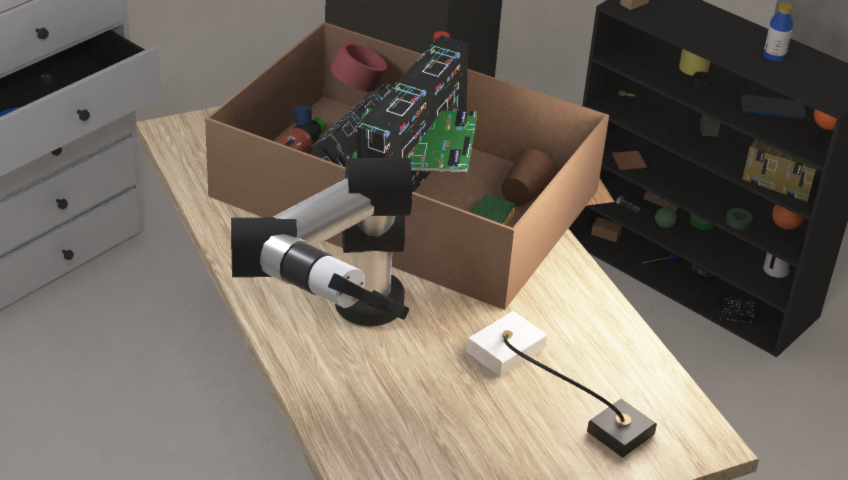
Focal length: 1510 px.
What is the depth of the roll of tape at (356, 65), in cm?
280.4
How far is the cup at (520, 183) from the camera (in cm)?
279.0
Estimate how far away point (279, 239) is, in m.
2.194
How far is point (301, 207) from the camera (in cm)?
224.5
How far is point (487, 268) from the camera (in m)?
2.509
